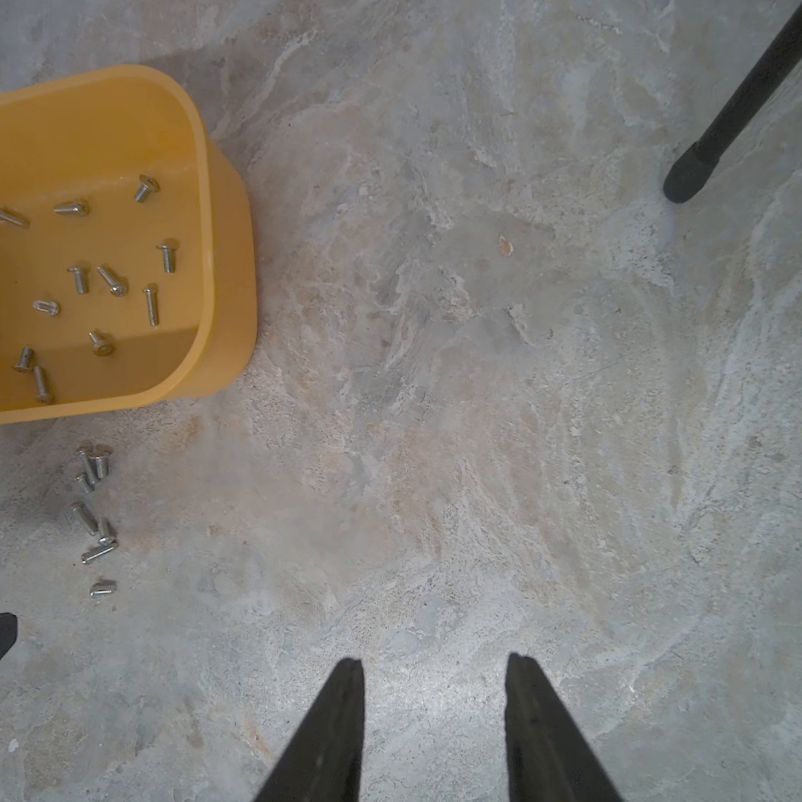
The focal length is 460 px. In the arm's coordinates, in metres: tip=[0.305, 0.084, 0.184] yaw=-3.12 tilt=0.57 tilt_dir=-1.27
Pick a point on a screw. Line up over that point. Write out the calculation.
Screw: at (117, 284)
Where the gripper would land: (491, 534)
Offset right in the picture ≈ -0.244 m
Offset up in the picture ≈ 0.146 m
Picture right, in the arm's axes = (cos(yaw), sin(yaw)) = (cos(-3.12), sin(-3.12)) = (-1.000, -0.022)
Picture up, in the arm's axes = (-sin(yaw), cos(yaw)) = (0.022, -1.000)
Move = offset right × picture right + offset up × picture up = -0.244 × (-1.000, -0.022) + 0.146 × (0.022, -1.000) = (0.247, -0.141) m
New position = tip + move = (0.305, 0.084) + (0.247, -0.141) = (0.552, -0.057) m
Distance to move = √(0.247² + (-0.141)²) = 0.284 m
Lined up to begin with (within 0.02 m)? 0.284 ≥ 0.02, so no
